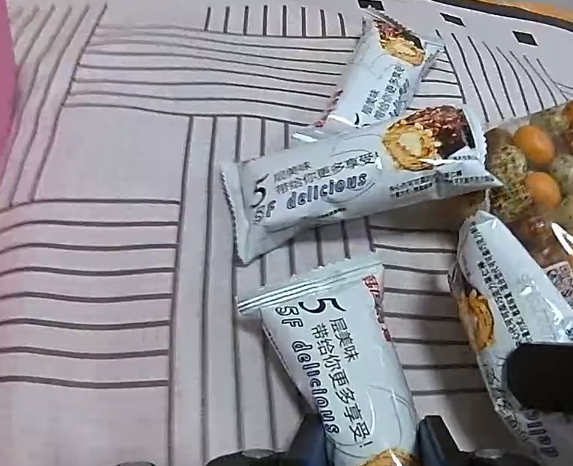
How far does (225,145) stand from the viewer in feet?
0.772

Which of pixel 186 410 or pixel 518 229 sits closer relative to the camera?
pixel 186 410

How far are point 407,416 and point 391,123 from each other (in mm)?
107

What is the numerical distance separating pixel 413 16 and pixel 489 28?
0.193 feet

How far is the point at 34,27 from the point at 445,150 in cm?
22.8

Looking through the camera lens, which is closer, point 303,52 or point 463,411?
point 463,411

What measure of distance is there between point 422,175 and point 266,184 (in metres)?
0.055

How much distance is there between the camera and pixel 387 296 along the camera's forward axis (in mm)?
203

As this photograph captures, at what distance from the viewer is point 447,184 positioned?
0.192 m

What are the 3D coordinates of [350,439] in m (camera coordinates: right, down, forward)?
(0.016, 0.052, 0.136)

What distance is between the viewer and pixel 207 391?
171mm

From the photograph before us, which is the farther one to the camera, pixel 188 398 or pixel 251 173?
pixel 251 173

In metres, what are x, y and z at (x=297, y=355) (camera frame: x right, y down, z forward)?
(0.003, 0.033, 0.150)

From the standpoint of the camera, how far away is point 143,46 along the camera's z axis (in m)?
0.271

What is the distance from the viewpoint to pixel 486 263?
0.510 ft

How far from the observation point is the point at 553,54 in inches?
13.51

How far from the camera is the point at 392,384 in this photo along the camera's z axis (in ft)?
0.472

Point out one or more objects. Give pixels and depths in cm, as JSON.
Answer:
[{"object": "white snack bar", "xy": [342, 391], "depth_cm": 14.2}, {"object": "striped cloth", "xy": [83, 254], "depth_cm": 19.4}]
